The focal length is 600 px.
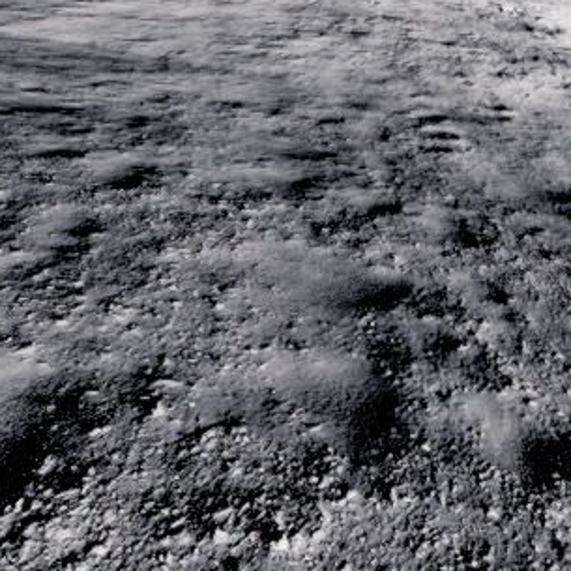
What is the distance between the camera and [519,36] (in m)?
25.4

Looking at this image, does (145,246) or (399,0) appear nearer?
(145,246)

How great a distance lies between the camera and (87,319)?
14.3 feet

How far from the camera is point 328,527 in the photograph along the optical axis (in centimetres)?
337

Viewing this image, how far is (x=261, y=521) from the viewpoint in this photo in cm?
329

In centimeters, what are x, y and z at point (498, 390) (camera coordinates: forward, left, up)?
(485, -160, -74)

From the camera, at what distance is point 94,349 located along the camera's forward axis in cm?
410

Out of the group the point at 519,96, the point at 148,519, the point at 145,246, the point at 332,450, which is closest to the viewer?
the point at 148,519

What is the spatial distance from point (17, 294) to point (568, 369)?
4.47m

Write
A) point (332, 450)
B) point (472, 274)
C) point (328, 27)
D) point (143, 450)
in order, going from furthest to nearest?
point (328, 27) > point (472, 274) > point (332, 450) > point (143, 450)

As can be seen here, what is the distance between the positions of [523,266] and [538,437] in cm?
308

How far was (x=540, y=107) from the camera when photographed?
51.5 feet

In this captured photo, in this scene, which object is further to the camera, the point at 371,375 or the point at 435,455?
the point at 371,375

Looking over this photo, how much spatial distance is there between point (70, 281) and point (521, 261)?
5122mm

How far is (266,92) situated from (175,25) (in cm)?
511

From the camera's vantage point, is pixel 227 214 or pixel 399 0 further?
pixel 399 0

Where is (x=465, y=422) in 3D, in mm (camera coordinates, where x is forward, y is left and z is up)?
(4408, -1216, -879)

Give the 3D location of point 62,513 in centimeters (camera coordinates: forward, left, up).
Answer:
(303, 105, -103)

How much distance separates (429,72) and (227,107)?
8.16m

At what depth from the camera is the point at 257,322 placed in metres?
4.85

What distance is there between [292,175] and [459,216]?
2.31 meters

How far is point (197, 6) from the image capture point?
57.2 ft

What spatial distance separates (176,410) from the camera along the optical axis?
379 centimetres
